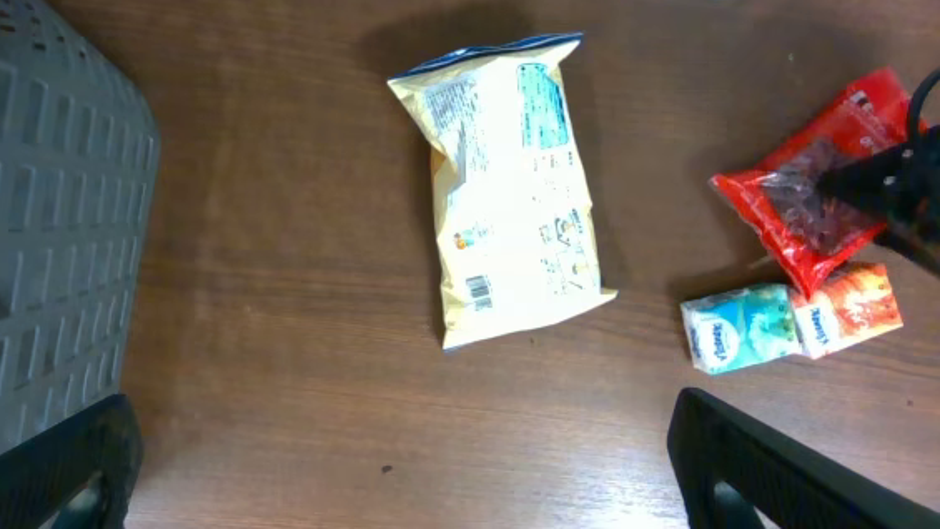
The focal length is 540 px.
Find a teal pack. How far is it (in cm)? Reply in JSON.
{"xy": [742, 320], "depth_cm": 39.7}
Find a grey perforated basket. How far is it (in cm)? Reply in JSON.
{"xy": [20, 153], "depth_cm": 21.8}
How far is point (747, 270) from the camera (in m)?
0.429
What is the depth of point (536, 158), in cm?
38.0
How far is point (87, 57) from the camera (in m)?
0.280
